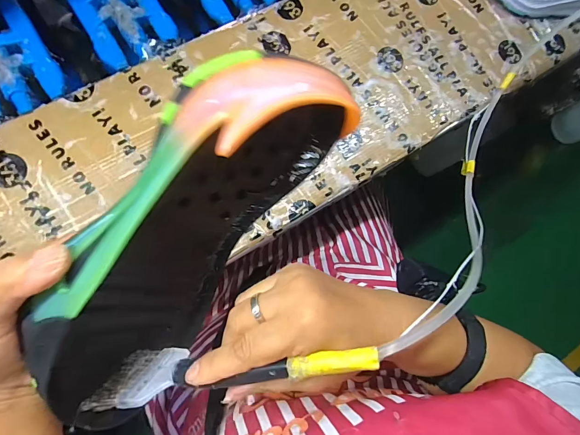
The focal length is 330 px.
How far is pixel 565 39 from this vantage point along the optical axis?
0.417 m

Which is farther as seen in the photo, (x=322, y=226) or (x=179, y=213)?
(x=322, y=226)

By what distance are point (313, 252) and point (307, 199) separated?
0.144 metres

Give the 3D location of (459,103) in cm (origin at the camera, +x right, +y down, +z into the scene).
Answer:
(21.3, -14.3, 39.5)

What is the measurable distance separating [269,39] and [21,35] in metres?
0.293

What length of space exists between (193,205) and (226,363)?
90mm

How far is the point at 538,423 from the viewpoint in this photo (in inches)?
7.14

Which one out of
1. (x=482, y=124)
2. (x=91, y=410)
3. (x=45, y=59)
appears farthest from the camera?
(x=45, y=59)

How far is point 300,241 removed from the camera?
1.741 feet

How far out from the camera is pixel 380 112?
0.388 m

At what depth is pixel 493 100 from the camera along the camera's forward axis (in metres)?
0.358

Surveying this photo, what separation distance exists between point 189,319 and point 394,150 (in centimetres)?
28.4

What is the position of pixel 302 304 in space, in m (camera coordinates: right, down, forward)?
(0.008, 0.047, 0.181)

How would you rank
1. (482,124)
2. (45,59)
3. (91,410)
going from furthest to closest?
(45,59)
(482,124)
(91,410)

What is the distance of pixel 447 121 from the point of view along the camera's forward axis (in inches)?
15.38

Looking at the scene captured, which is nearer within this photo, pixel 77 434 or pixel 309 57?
pixel 309 57

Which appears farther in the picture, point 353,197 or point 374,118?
point 353,197

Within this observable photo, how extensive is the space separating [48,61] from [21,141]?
126mm

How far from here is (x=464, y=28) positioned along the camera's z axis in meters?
0.411

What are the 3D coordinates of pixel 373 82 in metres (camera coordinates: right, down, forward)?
(0.102, -0.164, 0.392)

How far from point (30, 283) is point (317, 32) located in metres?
0.376

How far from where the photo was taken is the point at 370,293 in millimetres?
223

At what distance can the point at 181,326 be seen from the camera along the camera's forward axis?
0.246m
